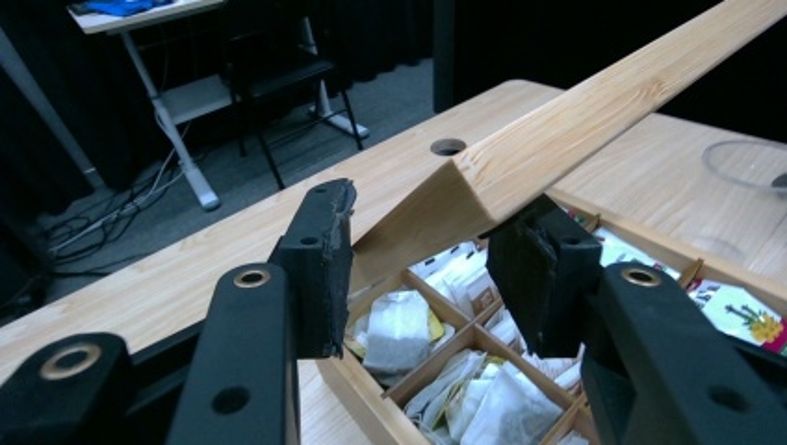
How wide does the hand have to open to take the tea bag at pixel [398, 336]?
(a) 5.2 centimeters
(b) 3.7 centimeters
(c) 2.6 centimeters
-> (b) 3.7 centimeters
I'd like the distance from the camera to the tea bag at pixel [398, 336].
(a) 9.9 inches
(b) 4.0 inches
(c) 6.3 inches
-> (a) 9.9 inches
